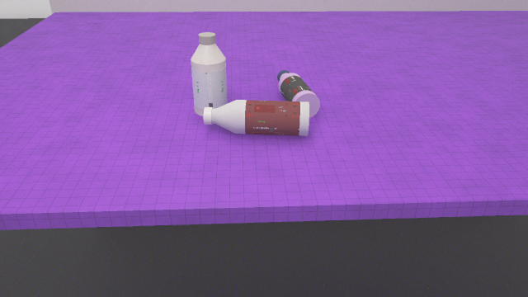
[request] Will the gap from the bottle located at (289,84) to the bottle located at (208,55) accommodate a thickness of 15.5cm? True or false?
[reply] False.
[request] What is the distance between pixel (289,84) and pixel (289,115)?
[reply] 14.2cm.
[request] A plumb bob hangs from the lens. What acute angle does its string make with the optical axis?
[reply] 60°.
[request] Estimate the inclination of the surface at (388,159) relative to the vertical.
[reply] 90°.
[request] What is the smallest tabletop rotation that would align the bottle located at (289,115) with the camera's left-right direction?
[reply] 3°.
